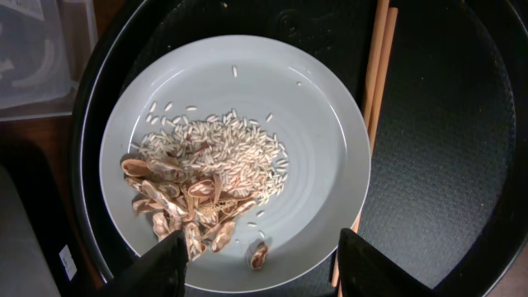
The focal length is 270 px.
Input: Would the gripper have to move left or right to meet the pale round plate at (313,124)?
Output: Right
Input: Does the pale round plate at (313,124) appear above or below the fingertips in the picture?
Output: Above
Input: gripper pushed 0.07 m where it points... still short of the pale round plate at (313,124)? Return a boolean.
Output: True
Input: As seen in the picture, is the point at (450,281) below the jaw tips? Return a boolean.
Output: True
